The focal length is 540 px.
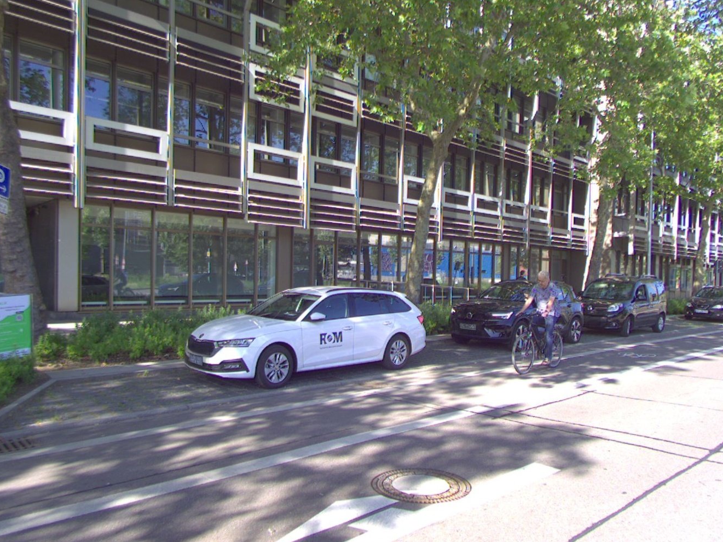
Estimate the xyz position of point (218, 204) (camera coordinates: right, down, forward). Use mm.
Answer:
(-4741, -2117, 17903)

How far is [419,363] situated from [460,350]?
2065mm

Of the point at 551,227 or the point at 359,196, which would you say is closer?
the point at 359,196

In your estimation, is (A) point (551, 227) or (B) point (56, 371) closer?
(B) point (56, 371)

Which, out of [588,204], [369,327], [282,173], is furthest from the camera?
[588,204]

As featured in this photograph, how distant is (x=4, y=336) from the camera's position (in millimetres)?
7206

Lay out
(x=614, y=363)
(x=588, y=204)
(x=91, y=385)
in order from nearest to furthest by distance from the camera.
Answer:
(x=91, y=385)
(x=614, y=363)
(x=588, y=204)

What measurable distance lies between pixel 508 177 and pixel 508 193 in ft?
2.80

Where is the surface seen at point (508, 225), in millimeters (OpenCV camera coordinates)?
(7938, -2404, 29915)

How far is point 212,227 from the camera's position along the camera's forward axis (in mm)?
19991

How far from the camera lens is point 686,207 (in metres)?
42.2

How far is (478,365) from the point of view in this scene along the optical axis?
10.5 meters

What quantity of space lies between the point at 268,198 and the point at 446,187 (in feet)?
29.1

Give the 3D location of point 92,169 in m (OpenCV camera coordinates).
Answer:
(-7.64, -2.78, 15.20)

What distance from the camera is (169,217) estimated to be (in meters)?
17.5

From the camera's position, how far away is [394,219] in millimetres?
22122

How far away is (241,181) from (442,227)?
10.1m

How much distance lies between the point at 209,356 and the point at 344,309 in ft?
8.23

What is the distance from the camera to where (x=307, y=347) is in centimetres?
846

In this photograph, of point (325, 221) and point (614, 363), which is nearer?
point (614, 363)

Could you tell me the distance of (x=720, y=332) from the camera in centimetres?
1802

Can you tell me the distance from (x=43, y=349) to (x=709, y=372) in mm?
11362

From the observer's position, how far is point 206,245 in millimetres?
26405
